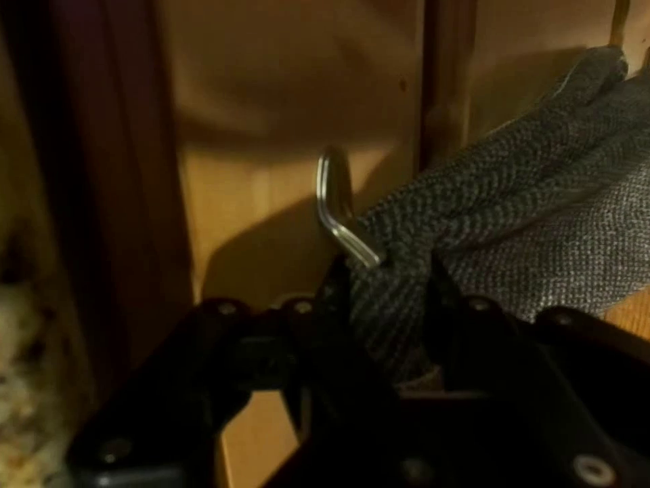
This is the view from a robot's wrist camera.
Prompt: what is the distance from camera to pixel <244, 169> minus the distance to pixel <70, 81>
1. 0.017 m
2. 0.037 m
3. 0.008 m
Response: 2. 0.037 m

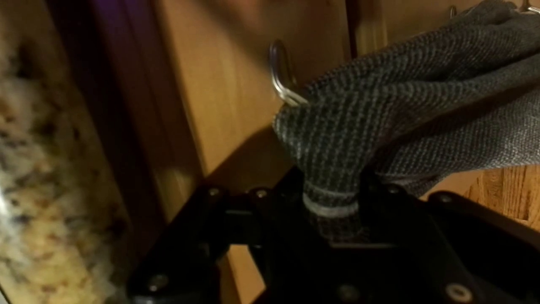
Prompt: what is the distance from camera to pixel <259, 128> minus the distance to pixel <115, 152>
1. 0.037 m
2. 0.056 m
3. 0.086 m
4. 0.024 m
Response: 1. 0.037 m

